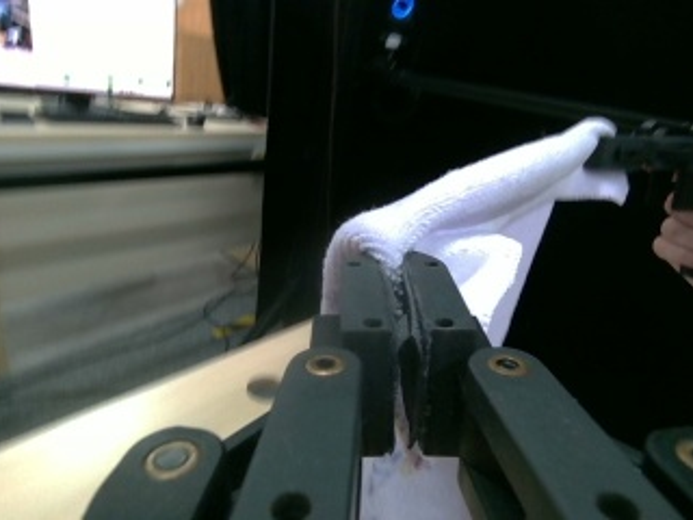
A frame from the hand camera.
Range to the surface at (308, 282)?
A) 0.5m
B) 1.7m
C) 0.9m
Answer: B
How far away does the surface at (105, 72) sit from the point where this was shot?
A) 1.7m
B) 0.9m
Answer: A
Depth estimate for the surface at (232, 330), please.
A) 0.6m
B) 0.4m
C) 1.9m
D) 1.1m
Answer: C
Which is nearest the camera out of the surface at (3, 61) and the towel at (471, 217)?
A) the towel at (471, 217)
B) the surface at (3, 61)
Answer: A
Determine whether the surface at (338, 339) is positioned at a distance of less than 0.2m from the camera.
A) No
B) Yes
Answer: B
Looking at this photo, is the surface at (204, 131) farther from the camera than the surface at (44, 261)?
A) No
B) Yes
Answer: B
dist the surface at (204, 131) to the surface at (308, 282)?
A) 0.7m
B) 0.4m
C) 0.2m
D) 0.3m
Answer: A
